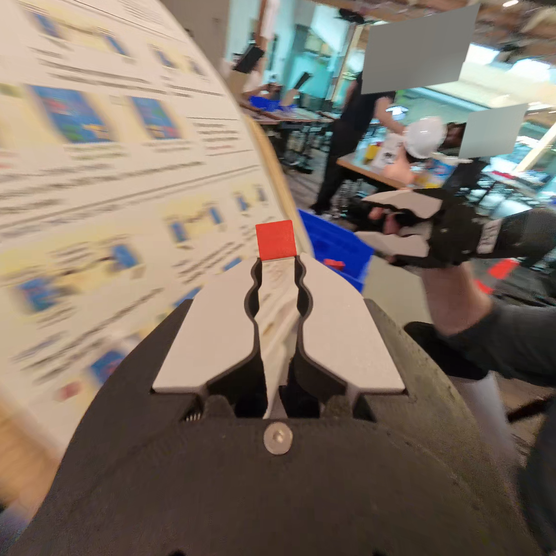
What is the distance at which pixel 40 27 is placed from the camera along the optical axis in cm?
14.0

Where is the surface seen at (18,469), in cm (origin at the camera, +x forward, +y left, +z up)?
(9.9, 11.0, -8.1)

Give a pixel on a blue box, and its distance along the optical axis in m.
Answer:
(336, 248), 0.671 m

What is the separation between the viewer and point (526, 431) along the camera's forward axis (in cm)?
130.3

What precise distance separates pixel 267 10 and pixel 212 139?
469.9cm

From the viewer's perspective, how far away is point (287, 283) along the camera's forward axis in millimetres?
283

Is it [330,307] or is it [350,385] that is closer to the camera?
[350,385]

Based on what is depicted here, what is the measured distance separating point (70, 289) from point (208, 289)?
3.27 inches

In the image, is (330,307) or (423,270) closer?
(330,307)

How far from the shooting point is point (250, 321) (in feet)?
0.271

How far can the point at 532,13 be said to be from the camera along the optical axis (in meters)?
4.138

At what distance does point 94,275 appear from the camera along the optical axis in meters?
0.131

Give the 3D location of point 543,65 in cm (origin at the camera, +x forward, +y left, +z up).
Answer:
(441.5, -502.4, 403.2)

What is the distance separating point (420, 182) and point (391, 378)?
2.039 m

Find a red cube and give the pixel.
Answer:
(274,244)

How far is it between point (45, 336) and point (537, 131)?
771.7 cm

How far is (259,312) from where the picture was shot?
23.3 centimetres

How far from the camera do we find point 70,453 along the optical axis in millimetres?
50

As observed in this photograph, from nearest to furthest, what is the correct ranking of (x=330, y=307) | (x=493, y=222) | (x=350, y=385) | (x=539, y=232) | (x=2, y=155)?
(x=350, y=385) < (x=330, y=307) < (x=2, y=155) < (x=539, y=232) < (x=493, y=222)
